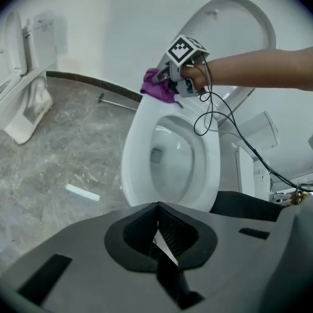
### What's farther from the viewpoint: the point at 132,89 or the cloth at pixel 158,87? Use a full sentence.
Between the point at 132,89 and the cloth at pixel 158,87, the object deeper in the scene is the point at 132,89.

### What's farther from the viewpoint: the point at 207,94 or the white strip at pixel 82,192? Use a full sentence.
Between the point at 207,94 and the white strip at pixel 82,192, the object deeper in the scene is the white strip at pixel 82,192.

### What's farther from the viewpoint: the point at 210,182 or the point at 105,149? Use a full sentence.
Between the point at 210,182 and the point at 105,149, the object deeper in the scene is the point at 105,149.

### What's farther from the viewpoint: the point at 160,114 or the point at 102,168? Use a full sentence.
Between the point at 160,114 and the point at 102,168, the object deeper in the scene is the point at 102,168.

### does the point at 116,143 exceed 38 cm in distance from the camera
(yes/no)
Yes.

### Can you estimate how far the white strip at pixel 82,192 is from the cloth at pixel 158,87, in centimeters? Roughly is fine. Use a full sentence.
The distance of the cloth at pixel 158,87 from the white strip at pixel 82,192 is about 71 cm.

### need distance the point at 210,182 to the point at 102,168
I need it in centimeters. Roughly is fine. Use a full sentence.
Taking depth into account, the point at 210,182 and the point at 102,168 are 63 cm apart.

